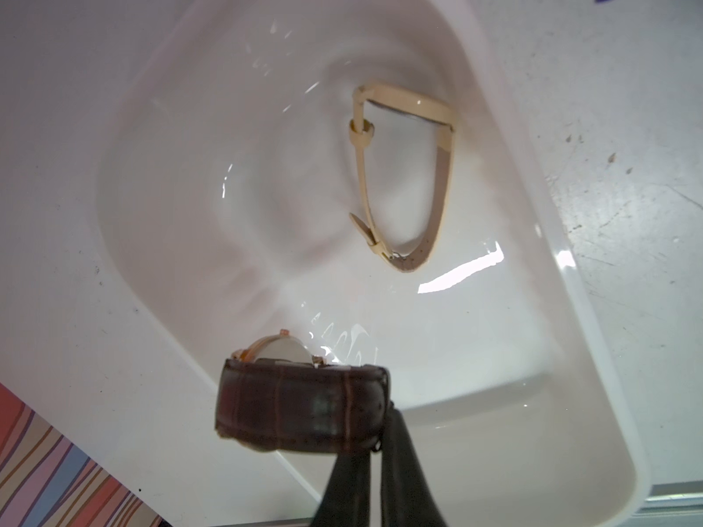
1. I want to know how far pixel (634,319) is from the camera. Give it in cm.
15 cm.
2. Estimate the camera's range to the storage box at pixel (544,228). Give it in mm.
140 mm.
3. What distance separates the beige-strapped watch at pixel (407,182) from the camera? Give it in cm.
15 cm.
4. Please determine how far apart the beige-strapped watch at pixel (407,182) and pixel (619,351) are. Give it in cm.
15 cm.
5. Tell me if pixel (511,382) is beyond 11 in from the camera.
Nope.
